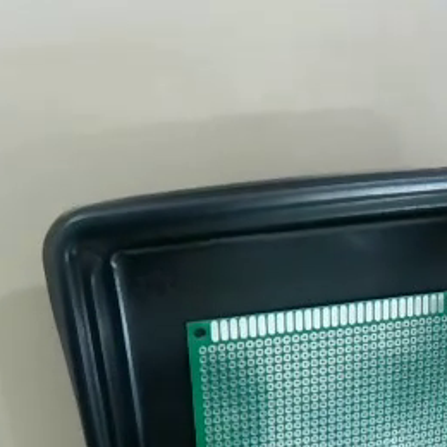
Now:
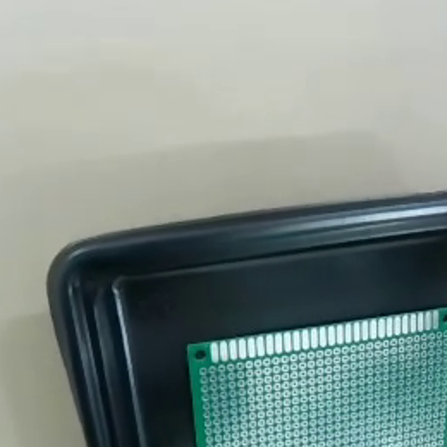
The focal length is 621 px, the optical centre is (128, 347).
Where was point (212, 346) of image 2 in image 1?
[212, 324]
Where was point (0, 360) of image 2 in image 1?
out of view
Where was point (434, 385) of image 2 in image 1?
[438, 371]
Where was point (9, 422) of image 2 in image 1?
[2, 399]
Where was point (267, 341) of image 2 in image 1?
[269, 320]
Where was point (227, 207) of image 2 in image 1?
[230, 181]
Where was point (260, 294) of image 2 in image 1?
[262, 272]
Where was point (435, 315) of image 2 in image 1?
[441, 298]
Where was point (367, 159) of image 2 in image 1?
[372, 136]
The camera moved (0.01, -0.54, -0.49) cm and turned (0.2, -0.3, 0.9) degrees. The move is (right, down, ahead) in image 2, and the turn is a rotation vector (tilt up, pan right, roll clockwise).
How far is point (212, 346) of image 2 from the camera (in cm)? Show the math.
Same point in image 1: (212, 324)
Lens distortion: small
Corrected for the turn = (212, 324) rotated by (-0.2, 0.3, -0.9) degrees = (215, 325)
Shift in y = 325 - 346 = -21 px
Pixels from centre = 325 - 347 = -22 px
Depth = (focal length · move down - pixels from centre · move ahead) / shift = (621 · (-0.54) - (-22) · (-0.49)) / (-21) = (-335.34 - 10.78) / (-21) = -346.12 / (-21) = 16.5 cm
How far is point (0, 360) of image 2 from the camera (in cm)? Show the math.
Same point in image 1: out of view, so can't triangulate
Estimated depth ≈ 16.1 cm
